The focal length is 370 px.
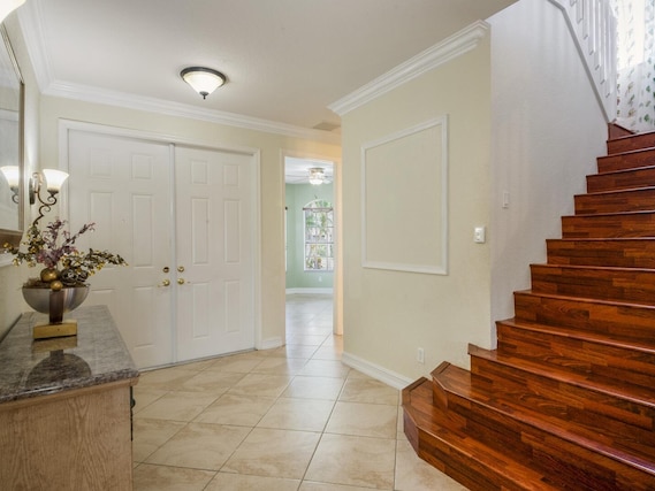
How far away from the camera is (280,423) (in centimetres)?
254

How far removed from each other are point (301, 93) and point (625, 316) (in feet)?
9.66

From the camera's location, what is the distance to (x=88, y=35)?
2.48 m

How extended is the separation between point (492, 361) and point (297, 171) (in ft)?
18.7

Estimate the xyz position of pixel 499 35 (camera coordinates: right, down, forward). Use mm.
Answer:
(1136, -1392, 2403)

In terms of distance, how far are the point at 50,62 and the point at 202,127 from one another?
1296mm

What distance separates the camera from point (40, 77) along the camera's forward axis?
2.96 meters

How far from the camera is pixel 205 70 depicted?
2914 millimetres

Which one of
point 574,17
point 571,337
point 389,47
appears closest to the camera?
point 571,337

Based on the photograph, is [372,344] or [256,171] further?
[256,171]

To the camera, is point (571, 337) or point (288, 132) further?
point (288, 132)

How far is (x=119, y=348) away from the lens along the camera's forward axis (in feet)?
5.01

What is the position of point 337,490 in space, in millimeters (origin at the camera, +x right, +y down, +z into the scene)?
(54, 1237, 1863)

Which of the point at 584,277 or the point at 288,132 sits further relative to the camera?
the point at 288,132

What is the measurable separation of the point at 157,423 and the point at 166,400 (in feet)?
1.22

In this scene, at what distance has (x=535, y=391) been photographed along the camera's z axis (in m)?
1.97

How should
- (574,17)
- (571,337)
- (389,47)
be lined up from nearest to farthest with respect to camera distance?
1. (571,337)
2. (389,47)
3. (574,17)

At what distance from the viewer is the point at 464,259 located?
2.51 meters

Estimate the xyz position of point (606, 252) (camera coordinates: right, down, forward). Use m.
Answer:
(1.91, 0.05, 2.47)

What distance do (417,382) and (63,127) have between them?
360 centimetres

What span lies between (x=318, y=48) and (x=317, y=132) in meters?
1.90

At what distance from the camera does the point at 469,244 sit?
2.48 metres

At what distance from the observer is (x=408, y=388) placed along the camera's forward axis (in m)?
2.67
